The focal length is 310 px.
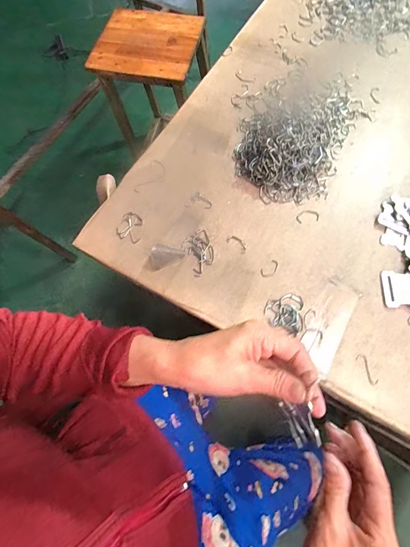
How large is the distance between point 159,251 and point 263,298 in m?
0.167

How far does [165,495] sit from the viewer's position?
400mm

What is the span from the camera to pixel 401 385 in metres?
0.405

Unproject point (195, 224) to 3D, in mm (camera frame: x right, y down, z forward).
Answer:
(-14, -83, 487)

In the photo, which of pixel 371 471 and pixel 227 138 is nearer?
pixel 371 471

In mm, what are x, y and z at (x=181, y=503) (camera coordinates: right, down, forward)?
(-23, 261, 422)

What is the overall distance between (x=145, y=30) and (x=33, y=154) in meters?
0.582

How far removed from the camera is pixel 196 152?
0.521 metres

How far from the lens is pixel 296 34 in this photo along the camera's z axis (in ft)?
1.904

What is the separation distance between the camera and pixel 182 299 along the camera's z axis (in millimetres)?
461

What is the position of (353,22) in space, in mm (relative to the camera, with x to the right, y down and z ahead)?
(332, -566, 573)

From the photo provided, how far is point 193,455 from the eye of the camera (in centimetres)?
50.7

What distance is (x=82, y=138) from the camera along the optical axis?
4.994 ft

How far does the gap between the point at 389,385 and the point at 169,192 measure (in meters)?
0.420

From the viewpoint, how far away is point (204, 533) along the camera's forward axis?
17.33 inches

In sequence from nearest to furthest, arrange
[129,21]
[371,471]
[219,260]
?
1. [371,471]
2. [219,260]
3. [129,21]

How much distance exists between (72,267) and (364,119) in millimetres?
1236

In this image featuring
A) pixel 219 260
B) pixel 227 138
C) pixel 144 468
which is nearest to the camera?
pixel 144 468

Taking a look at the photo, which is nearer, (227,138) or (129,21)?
(227,138)

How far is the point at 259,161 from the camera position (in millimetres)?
468

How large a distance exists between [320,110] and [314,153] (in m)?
0.133

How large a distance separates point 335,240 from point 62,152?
4.963 ft
